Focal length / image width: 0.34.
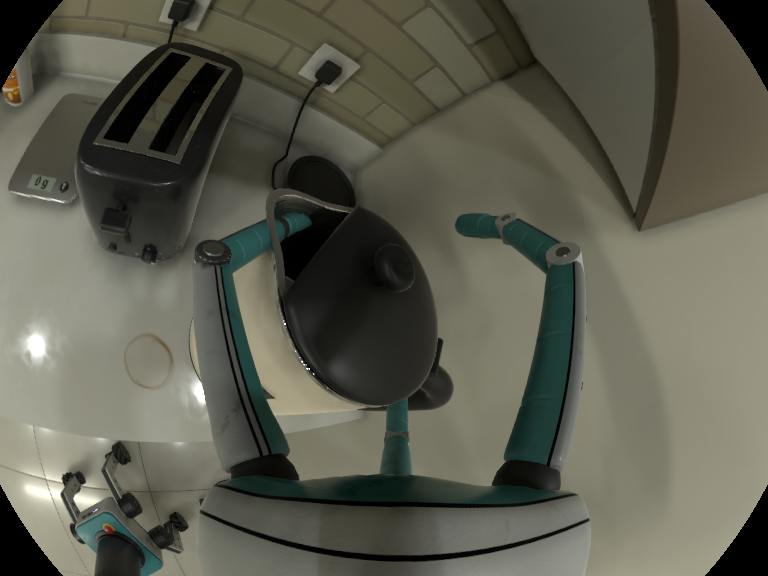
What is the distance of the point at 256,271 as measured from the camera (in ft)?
0.398

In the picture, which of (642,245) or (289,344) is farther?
(642,245)

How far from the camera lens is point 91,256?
195 millimetres

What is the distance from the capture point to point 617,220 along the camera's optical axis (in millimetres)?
234

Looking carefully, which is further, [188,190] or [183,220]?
[183,220]

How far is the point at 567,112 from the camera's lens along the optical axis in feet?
0.915

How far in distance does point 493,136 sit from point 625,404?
0.461m

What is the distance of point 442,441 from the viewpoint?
37.1 centimetres

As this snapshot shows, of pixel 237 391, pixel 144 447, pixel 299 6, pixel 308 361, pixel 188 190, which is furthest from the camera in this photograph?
pixel 144 447

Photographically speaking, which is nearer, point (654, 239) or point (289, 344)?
point (289, 344)

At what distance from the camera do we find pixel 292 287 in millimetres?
104

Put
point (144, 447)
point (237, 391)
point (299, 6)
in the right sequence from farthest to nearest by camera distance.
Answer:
point (144, 447) > point (299, 6) > point (237, 391)

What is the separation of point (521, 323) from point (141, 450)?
1.442m

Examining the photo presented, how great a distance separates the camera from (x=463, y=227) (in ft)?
0.497

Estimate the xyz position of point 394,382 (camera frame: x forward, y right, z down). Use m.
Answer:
(0.125, 0.005, 0.048)

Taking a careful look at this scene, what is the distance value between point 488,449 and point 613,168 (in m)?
0.435

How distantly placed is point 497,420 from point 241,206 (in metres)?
0.543

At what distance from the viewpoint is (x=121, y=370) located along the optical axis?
209 mm

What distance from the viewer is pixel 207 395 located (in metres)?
0.047

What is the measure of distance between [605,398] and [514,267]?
0.733ft

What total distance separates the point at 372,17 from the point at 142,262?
515mm

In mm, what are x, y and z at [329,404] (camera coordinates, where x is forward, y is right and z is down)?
(122, -28, 60)

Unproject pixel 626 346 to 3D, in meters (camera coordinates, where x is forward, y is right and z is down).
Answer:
(0.212, 0.294, 0.071)
